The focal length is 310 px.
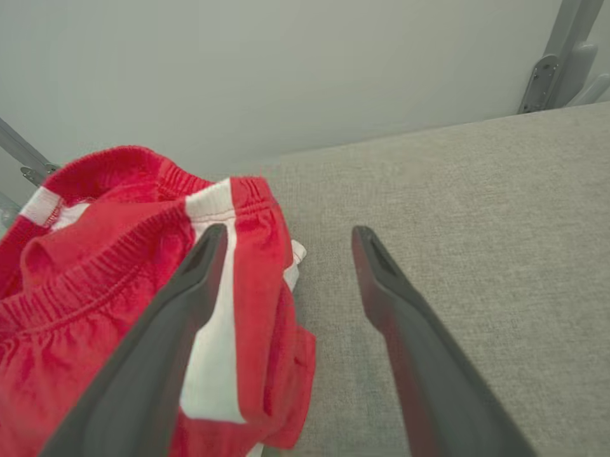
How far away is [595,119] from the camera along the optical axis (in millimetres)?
269

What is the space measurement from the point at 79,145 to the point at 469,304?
0.733 meters

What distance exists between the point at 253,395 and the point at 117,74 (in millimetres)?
579

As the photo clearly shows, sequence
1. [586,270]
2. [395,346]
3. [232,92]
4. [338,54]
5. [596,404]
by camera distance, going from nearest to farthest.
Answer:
1. [395,346]
2. [596,404]
3. [586,270]
4. [338,54]
5. [232,92]

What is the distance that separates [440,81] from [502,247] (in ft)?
1.371

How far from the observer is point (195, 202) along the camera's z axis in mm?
127

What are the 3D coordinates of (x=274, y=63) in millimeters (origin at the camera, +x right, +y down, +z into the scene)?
(-48, -266, 487)

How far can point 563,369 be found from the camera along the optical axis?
0.163 meters

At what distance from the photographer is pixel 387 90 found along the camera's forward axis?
0.532 metres

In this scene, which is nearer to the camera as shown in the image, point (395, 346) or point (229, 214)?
point (395, 346)

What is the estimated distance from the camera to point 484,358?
0.173 metres

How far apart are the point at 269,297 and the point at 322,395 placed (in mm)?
92

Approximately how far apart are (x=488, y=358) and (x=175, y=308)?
0.170m

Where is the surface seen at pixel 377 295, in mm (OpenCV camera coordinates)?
(19, 18, 86)

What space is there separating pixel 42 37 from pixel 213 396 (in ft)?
2.009

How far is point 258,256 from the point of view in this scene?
125 millimetres

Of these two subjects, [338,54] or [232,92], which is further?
[232,92]

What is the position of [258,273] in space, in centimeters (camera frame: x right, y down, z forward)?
(-1.8, 1.8, 12.1)

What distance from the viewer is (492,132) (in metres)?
0.280

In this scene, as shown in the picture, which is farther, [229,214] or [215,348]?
[229,214]

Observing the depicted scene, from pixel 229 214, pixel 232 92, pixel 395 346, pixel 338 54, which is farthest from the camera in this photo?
pixel 232 92

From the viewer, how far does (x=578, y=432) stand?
0.148 m

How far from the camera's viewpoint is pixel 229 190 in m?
0.130
